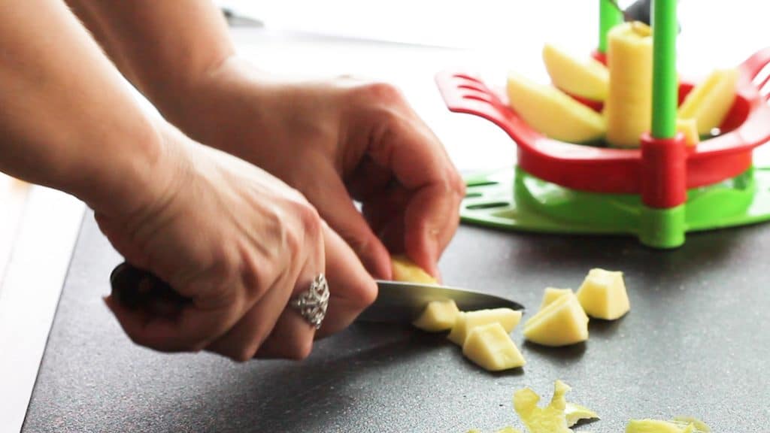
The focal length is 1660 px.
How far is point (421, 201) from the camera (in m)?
0.84
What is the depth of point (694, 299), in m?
0.83
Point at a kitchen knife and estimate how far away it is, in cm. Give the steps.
Location: (383, 306)
Opposite edges: (113, 290), (522, 309)
Apparent size = sqrt((522 - 113)**2 + (309 - 290)**2) = 409 px
Physical size ~ 19.8 cm
Distance = focal length * physical size / apparent size = 1660 * 19.8 / 409 = 80.4 cm
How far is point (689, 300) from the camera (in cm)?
83.0
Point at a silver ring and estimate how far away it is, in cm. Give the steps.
Location: (313, 301)
Opposite edges: (307, 321), (322, 274)
Apparent size = sqrt((322 - 307)**2 + (321 - 274)**2) = 49 px
Physical size ~ 2.2 cm
Distance = focal length * physical size / apparent size = 1660 * 2.2 / 49 = 74.5 cm
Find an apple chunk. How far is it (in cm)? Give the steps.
Location: (481, 320)
Opposite edges: (447, 337), (520, 312)
Apparent size = sqrt((520 - 447)**2 + (337 - 312)**2) = 77 px
Physical size ~ 3.8 cm
Distance = focal length * physical size / apparent size = 1660 * 3.8 / 77 = 81.9 cm
